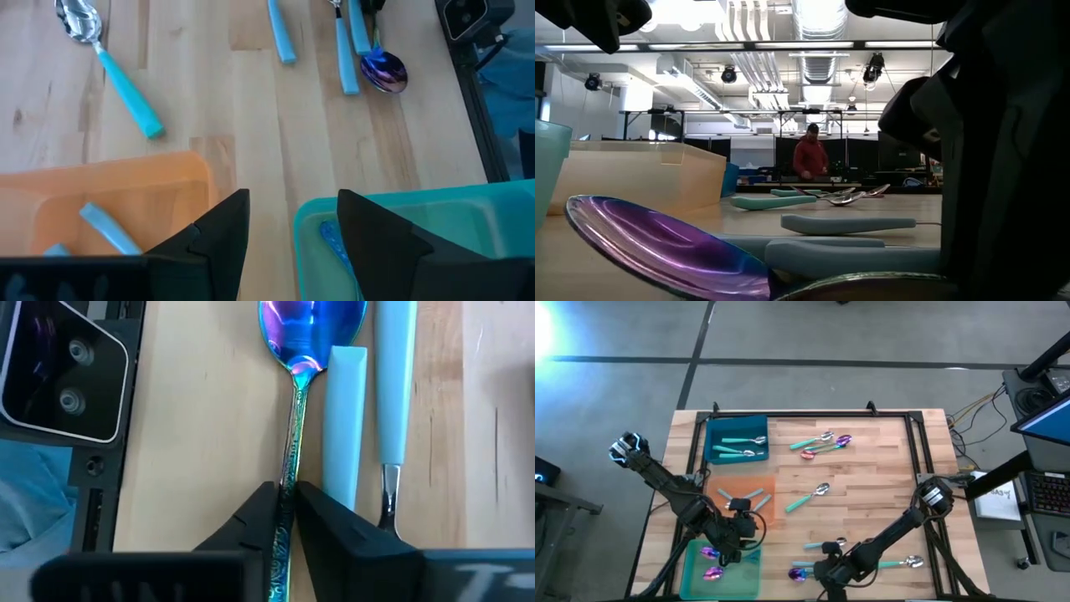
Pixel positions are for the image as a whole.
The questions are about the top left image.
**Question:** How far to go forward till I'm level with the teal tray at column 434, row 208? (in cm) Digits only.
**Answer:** 11.5

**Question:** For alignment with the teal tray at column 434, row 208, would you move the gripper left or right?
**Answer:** right

